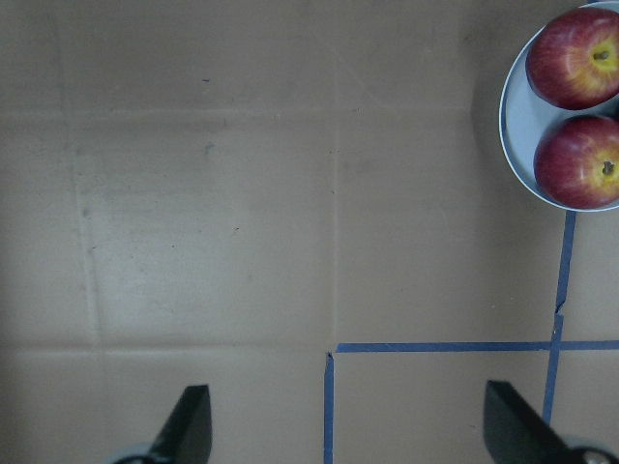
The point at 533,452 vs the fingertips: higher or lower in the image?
lower
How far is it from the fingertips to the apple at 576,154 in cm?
31.2
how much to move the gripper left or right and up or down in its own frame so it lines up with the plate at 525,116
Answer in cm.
18.4 to the right, then 13.5 up
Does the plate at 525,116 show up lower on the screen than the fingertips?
no
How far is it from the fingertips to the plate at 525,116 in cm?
35.3
